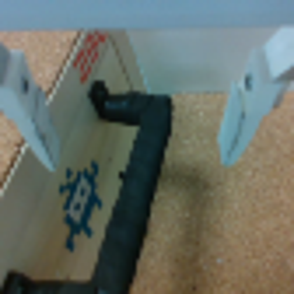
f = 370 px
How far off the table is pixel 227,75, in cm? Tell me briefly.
Its height is 2.5 cm.
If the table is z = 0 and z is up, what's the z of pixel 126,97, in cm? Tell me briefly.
Its height is 15.9 cm.
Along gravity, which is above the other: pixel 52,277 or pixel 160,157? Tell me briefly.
It's pixel 160,157.
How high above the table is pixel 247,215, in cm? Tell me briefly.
Its height is 0.0 cm.
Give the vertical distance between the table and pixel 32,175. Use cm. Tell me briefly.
It's 19.2 cm up.
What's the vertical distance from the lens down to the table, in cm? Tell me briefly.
The camera is at 39.9 cm.
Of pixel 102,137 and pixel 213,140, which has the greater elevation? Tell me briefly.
Pixel 102,137 is higher.
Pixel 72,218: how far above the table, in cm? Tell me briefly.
Its height is 11.6 cm.
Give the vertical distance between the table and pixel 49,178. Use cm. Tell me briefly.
It's 17.0 cm up.
